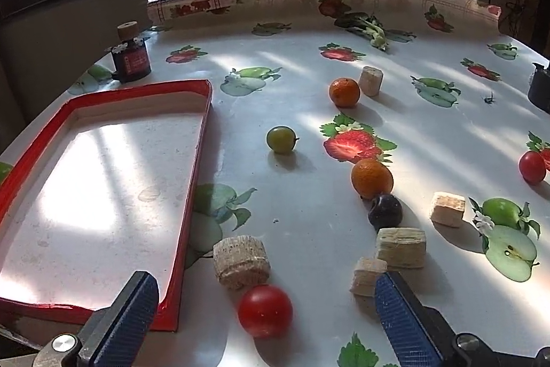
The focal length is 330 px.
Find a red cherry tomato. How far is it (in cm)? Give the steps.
Pixel: (265, 312)
Endpoints: (237, 311), (292, 311)
Apparent size = 292 − 237 = 55 px
Physical size ≈ 3.1 cm
Distance = focal length × physical size / apparent size = 330 × 3.1 / 55 = 18.6 cm
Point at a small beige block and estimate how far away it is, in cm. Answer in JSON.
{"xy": [446, 205], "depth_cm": 22.6}
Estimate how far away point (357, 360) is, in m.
0.169
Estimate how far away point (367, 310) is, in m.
0.194
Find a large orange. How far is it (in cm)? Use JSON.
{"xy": [372, 179], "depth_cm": 24.6}
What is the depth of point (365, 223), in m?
0.247
